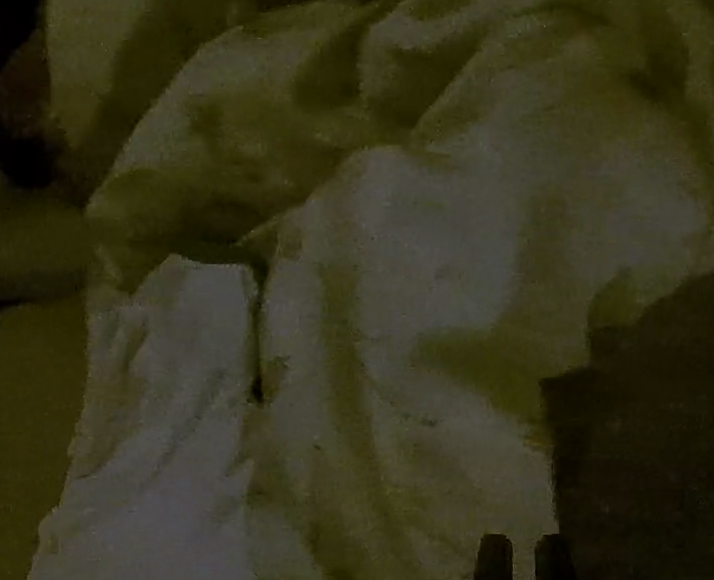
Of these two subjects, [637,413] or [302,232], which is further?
[302,232]

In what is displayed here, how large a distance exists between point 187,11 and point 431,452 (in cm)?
29.2

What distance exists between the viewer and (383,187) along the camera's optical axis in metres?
0.287

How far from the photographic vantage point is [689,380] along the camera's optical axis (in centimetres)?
17.2

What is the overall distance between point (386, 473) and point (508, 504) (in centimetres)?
5.1

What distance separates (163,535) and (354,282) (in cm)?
20.9

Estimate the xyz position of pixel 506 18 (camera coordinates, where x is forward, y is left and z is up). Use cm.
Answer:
(25.0, -4.9, 9.7)

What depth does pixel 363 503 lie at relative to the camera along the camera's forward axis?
25.7cm

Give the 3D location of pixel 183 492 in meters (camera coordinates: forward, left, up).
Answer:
(0.399, 0.099, -0.108)

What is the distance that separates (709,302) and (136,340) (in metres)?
0.343

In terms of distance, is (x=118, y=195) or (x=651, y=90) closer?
(x=651, y=90)

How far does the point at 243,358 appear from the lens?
0.395m

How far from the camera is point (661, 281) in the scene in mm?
191

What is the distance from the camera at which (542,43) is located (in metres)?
0.222

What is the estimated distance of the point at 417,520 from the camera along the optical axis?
24.1 centimetres

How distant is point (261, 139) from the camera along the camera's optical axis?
15.24 inches

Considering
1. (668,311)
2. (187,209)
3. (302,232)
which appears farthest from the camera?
(187,209)

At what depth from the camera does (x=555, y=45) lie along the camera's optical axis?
0.219m

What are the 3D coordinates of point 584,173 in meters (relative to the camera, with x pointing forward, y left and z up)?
(0.211, -0.065, 0.035)

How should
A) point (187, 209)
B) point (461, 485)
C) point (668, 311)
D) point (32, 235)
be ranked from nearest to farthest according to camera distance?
point (668, 311) < point (461, 485) < point (187, 209) < point (32, 235)

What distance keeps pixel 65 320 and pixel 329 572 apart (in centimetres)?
62.2

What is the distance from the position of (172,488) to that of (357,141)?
0.212 m
